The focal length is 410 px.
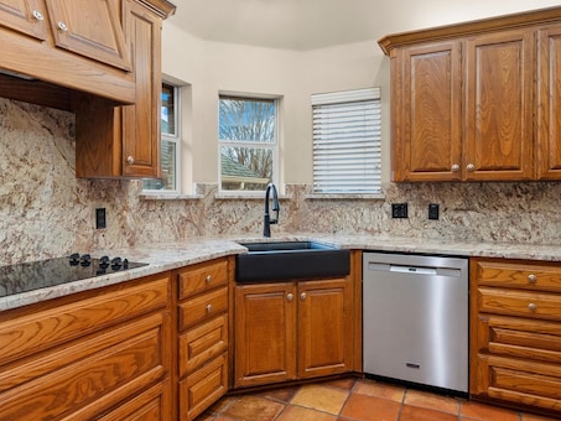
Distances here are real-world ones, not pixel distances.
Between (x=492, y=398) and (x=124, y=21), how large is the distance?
286cm

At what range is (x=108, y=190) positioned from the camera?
7.87 feet

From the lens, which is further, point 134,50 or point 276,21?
point 276,21

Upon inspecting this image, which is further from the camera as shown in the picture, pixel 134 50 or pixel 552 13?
pixel 552 13

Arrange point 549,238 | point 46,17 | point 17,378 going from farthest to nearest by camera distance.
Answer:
point 549,238, point 46,17, point 17,378

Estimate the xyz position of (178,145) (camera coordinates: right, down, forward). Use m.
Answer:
(-0.79, -0.50, 3.15)

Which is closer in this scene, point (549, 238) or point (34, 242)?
point (34, 242)

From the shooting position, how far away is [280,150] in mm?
3573

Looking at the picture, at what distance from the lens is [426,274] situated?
256 centimetres

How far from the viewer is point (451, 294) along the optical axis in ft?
8.21

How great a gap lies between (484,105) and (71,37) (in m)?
2.43

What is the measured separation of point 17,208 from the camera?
6.18 feet

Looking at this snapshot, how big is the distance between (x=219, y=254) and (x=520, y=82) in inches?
84.7

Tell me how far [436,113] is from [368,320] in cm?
146

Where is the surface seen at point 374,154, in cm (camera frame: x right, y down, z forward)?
(76, -46, 340)

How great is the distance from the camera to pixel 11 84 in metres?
1.82

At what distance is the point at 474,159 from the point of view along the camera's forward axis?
2.79 m

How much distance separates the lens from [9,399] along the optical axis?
1212 millimetres

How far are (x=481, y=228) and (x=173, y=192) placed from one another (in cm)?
227

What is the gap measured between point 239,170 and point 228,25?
1.13 meters

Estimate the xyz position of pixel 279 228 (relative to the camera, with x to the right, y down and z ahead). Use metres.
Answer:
(-0.02, 0.15, 3.47)

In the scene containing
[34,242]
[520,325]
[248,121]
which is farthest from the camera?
[248,121]

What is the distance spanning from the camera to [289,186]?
3527 mm
